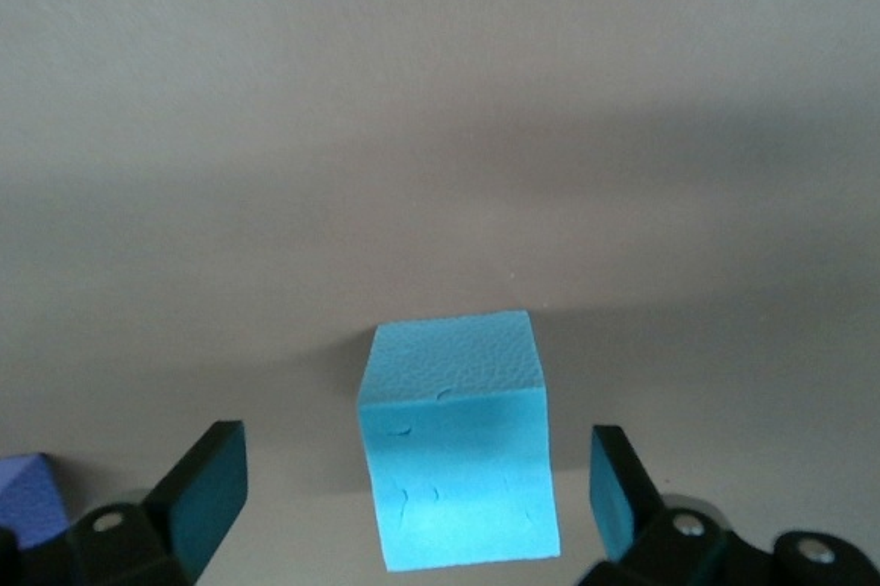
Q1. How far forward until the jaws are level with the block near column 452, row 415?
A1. 0.014 metres.

